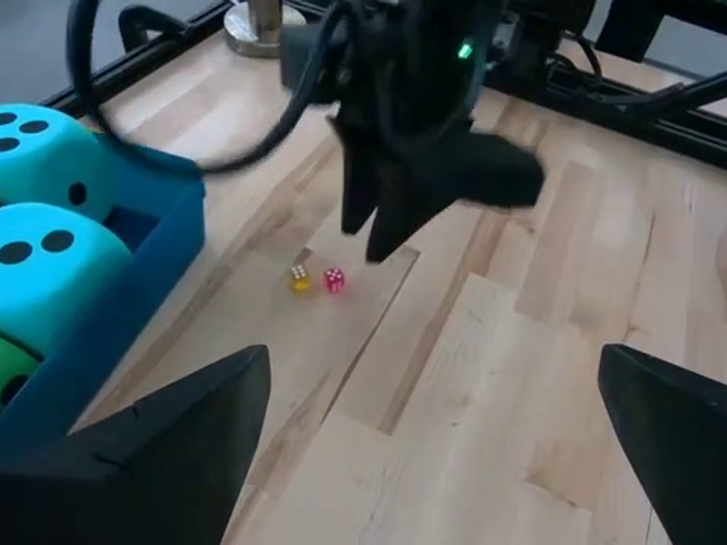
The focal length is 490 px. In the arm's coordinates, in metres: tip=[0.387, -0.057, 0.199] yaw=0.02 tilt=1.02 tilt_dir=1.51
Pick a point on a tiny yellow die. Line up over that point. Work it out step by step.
Tiny yellow die: pixel (300, 280)
Spot straight below the gripper: (367, 542)
Offset right in the image ≈ -0.056 m
Offset up in the image ≈ 0.178 m
Image right, in the arm's axes = (cos(yaw), sin(yaw)) = (cos(0.02), sin(0.02)) = (1.000, 0.020)
Image up, in the arm's axes = (-sin(yaw), cos(yaw)) = (-0.020, 1.000)
Move = offset right × image right + offset up × image up = -0.056 × (1.000, 0.020) + 0.178 × (-0.020, 1.000) = (-0.060, 0.177) m
Target = tip + move = (0.387, -0.057) + (-0.060, 0.177) = (0.327, 0.120) m
Distance to move = √((-0.060)² + 0.177²) = 0.187 m
Lined up before moving (within 0.02 m)? 0.187 ≥ 0.02, so no
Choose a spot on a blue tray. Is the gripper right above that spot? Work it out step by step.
Blue tray: pixel (168, 226)
Spot straight below the gripper: (367, 542)
Offset right in the image ≈ -0.143 m
Offset up in the image ≈ 0.178 m
Image right, in the arm's axes = (cos(yaw), sin(yaw)) = (cos(0.02), sin(0.02)) = (1.000, 0.020)
Image up, in the arm's axes = (-sin(yaw), cos(yaw)) = (-0.020, 1.000)
Move = offset right × image right + offset up × image up = -0.143 × (1.000, 0.020) + 0.178 × (-0.020, 1.000) = (-0.147, 0.175) m
Target = tip + move = (0.387, -0.057) + (-0.147, 0.175) = (0.240, 0.118) m
Distance to move = √((-0.147)² + 0.175²) = 0.229 m
Lined up (within 0.02 m)? 0.229 ≥ 0.02, so no
